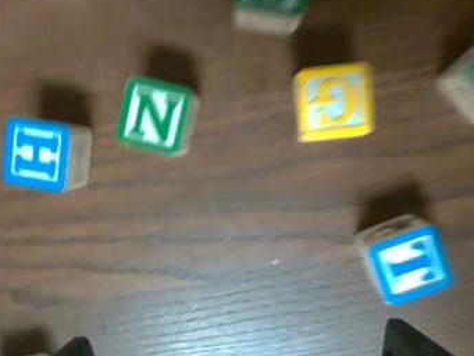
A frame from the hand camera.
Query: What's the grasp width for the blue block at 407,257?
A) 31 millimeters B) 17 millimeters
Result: A) 31 millimeters
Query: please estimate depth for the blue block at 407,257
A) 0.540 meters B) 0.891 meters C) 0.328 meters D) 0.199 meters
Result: D) 0.199 meters
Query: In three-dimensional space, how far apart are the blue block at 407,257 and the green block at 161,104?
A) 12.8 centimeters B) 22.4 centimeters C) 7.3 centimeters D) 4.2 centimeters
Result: A) 12.8 centimeters
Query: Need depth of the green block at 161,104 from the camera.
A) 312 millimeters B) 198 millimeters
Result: B) 198 millimeters
